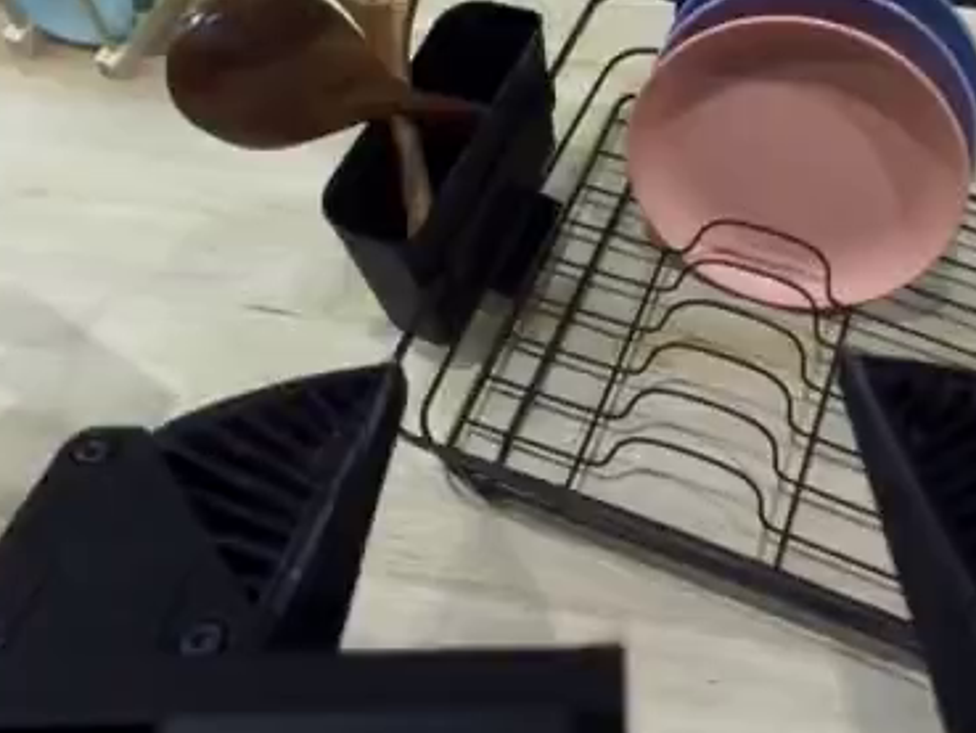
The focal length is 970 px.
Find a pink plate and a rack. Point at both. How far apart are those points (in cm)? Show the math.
Pink plate: at (794, 136), depth ~ 49.7 cm
Rack: at (636, 403), depth ~ 52.3 cm
Gap in the image plane ~ 16.2 cm
Depth gap = 52.3 - 49.7 = 2.6 cm
Straight-line distance = sqrt(gap in the image plane**2 + depth gap**2) = sqrt(16.2**2 + 2.6**2) = 16.4 cm
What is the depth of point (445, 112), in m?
0.460
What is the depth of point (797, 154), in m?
0.503
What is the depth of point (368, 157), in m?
0.456
